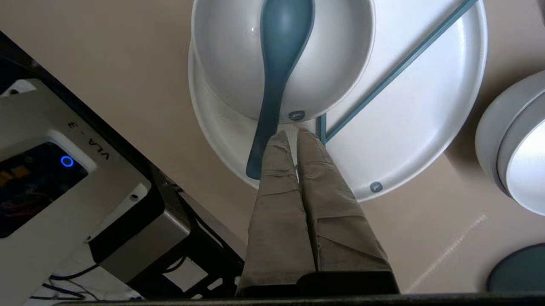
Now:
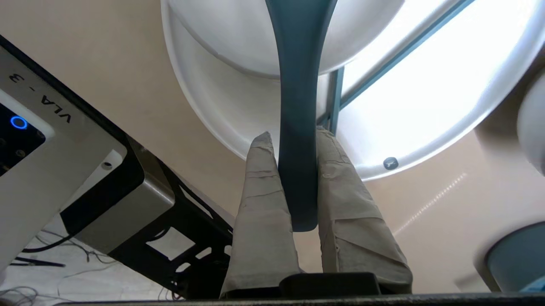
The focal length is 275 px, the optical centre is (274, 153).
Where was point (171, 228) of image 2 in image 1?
[186, 258]
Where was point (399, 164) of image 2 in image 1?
[383, 187]
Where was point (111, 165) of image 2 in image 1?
[137, 197]
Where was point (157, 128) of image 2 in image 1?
[180, 160]
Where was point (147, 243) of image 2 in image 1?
[163, 274]
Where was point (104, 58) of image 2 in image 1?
[144, 106]
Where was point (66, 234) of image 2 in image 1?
[92, 263]
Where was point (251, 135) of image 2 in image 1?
hidden
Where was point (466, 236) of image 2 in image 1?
[461, 258]
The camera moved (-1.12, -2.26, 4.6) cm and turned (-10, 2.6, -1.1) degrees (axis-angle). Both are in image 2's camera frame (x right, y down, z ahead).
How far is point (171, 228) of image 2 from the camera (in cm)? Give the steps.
Match in image 1: (186, 258)
Lens distortion: small
With the camera's turn undone = (186, 258) rotated by (10, -2.6, 1.1) degrees = (175, 205)
Disparity in y = 205 − 228 = -23 px
Pixels from centre = 205 − 153 = 52 px
Depth = (focal length × move down − pixels from centre × move ahead) / disparity = (275 × (-2.26) − 52 × 4.6) / (-23) = (-621.5 − 239.2) / (-23) = -860.7 / (-23) = 37.4 cm
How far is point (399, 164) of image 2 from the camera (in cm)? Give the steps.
Match in image 1: (383, 187)
Lens distortion: small
With the camera's turn undone = (383, 187) rotated by (10, -2.6, 1.1) degrees = (368, 141)
Disparity in x = 368 − 399 = -31 px
Pixels from centre = 368 − 274 = 94 px
Depth = (focal length × move right − pixels from centre × move ahead) / disparity = (275 × (-1.12) − 94 × 4.6) / (-31) = (-308 − 432.4) / (-31) = -740.4 / (-31) = 23.9 cm
